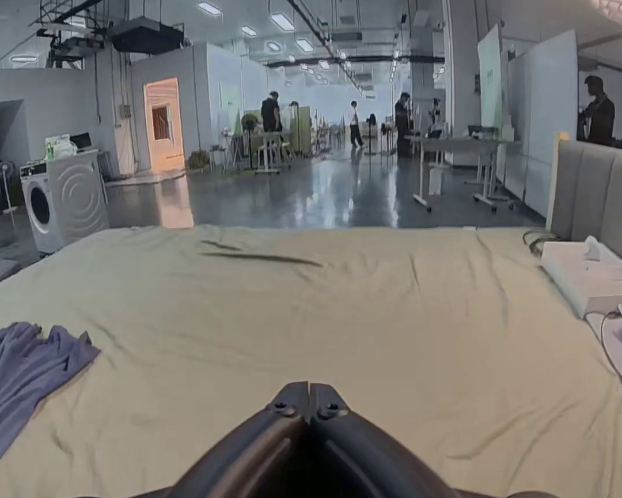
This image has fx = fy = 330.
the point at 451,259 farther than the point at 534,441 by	0.55 meters.
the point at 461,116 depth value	5.26 meters.
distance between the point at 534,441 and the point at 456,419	0.12 meters.
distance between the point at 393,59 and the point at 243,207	5.12 meters.
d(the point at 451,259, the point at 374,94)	6.73 meters.
